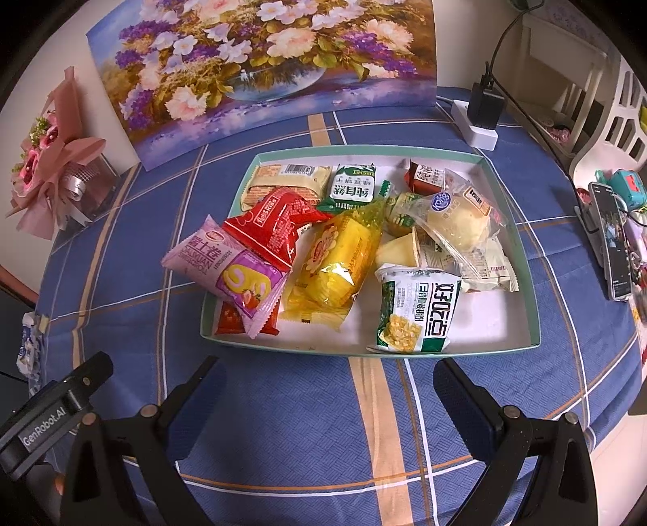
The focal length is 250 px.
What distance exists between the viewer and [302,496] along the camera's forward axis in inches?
5.87

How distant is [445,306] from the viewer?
6.29 inches

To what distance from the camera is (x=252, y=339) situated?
203mm

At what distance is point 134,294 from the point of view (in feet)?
0.84

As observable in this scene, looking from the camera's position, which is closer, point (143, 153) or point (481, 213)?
point (481, 213)

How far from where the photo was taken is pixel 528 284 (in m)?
0.17

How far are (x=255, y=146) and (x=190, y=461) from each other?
42.5 cm

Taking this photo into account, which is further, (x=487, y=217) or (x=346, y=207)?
(x=346, y=207)

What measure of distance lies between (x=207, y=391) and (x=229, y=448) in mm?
141

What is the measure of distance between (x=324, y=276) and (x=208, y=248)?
0.10 meters

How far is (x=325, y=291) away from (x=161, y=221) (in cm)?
29.7

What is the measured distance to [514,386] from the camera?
0.16 m

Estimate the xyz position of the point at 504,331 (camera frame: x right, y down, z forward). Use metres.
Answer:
(0.162, 0.043, 0.182)

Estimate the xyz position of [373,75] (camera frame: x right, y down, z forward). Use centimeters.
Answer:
(7.7, -34.8, 29.9)

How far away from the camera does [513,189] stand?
246 mm

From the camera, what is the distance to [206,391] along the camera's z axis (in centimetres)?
8.3

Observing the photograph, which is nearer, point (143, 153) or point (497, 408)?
point (497, 408)
